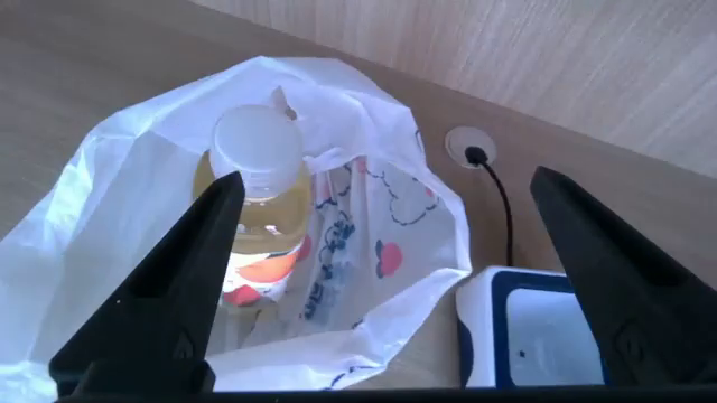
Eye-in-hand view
What's the range from the camera to the surface at (x=667, y=302)? (in centimetres)
=> 7.0 centimeters
For the log: distance between the surface at (x=257, y=291) and the surface at (x=477, y=376)? (in centimetres)
=> 16.4 centimeters
How far does the camera sit from the surface at (x=137, y=307)? (in centimetres)
=> 7.1 centimeters
